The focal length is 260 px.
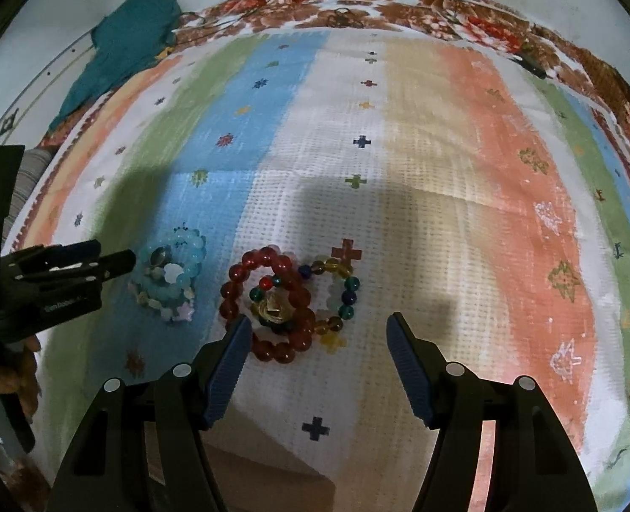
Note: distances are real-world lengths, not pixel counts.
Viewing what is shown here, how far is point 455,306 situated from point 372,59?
34.0 cm

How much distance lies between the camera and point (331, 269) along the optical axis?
16.8 centimetres

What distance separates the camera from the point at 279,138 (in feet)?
0.75

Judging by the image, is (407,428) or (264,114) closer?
(407,428)

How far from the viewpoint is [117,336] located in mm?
164

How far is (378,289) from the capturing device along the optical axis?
0.16 metres

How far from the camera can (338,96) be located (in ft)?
0.82

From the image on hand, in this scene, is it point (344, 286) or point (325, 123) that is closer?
point (344, 286)

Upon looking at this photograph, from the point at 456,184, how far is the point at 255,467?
254 mm

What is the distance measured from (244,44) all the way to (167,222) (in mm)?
408

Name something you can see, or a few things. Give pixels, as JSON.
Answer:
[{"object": "cardboard box", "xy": [265, 479]}]

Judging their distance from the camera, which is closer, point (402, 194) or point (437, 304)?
point (437, 304)

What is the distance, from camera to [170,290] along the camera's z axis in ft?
0.58

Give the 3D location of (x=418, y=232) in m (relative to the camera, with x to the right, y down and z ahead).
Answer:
(0.071, -0.016, 0.170)

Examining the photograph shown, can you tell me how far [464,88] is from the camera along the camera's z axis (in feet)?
0.81

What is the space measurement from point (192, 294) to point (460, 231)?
7.90 inches

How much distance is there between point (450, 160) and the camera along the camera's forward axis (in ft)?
0.64

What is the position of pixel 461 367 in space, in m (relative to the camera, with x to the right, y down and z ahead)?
(0.048, 0.037, 0.071)
